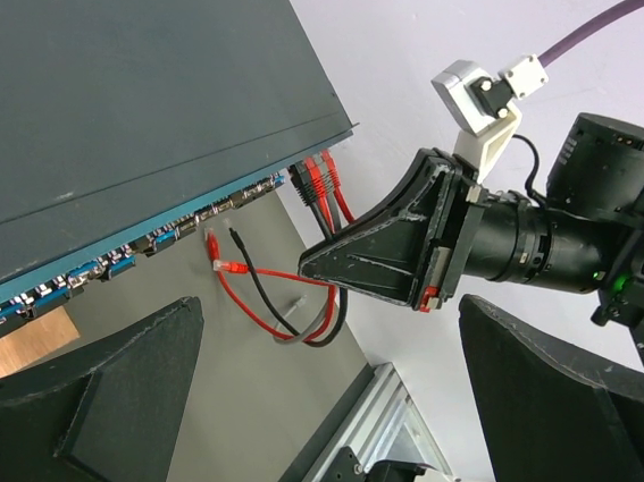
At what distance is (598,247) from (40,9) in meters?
0.31

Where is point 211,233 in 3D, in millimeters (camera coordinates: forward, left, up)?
(608, 150, 11)

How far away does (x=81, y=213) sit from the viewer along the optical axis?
0.479ft

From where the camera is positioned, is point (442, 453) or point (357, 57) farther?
point (442, 453)

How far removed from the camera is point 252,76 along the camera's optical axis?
26.6cm

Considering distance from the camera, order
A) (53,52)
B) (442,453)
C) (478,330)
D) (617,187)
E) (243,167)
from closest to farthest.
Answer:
(478,330)
(53,52)
(243,167)
(617,187)
(442,453)

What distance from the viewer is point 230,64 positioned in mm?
250

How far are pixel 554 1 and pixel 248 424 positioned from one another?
2.147 feet

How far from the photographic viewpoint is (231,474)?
494 millimetres

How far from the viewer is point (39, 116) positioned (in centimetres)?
14.7

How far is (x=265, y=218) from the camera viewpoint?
0.71 m

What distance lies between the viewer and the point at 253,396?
0.56 metres

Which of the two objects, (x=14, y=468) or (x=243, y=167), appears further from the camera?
(x=243, y=167)

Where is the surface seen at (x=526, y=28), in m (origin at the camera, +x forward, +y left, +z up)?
(0.580, -0.269, 0.279)

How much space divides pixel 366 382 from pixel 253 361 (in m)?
0.26

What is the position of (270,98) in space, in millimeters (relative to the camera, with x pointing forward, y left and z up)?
(275, 32, 88)

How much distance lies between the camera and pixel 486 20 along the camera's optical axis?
1.963 ft

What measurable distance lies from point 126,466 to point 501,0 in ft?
2.21

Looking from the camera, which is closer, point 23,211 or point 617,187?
point 23,211

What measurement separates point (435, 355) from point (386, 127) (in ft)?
1.33

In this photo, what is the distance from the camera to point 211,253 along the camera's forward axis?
1.946 ft

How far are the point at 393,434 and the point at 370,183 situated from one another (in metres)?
0.43

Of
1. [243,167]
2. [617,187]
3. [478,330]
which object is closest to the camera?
[478,330]
